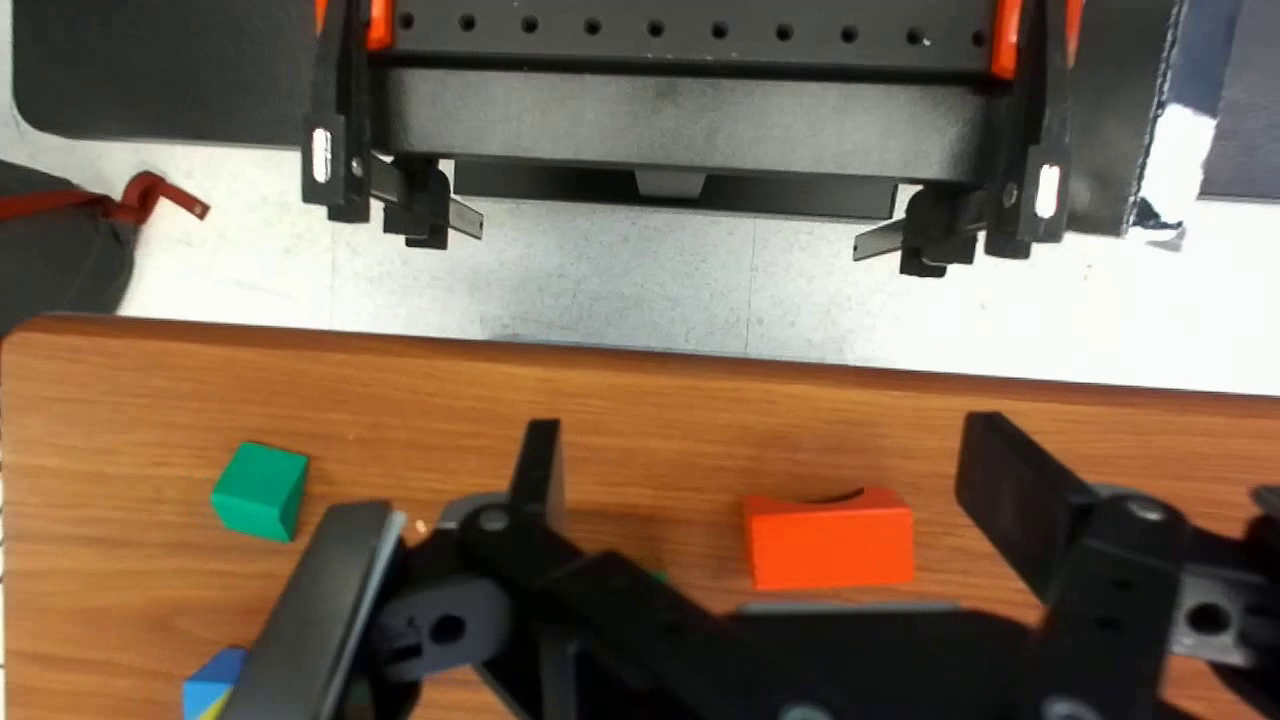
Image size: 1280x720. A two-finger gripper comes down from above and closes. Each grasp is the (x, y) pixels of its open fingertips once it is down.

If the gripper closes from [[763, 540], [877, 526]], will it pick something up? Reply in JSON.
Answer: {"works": false, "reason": "too_narrow"}

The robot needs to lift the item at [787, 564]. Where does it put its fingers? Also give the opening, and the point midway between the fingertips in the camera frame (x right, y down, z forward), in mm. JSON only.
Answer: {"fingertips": [[818, 471], [825, 593]], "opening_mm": 53, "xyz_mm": [77, 72, 311]}

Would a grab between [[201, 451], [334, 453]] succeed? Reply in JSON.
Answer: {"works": false, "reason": "slips"}

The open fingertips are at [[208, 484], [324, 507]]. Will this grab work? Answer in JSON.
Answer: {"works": true}

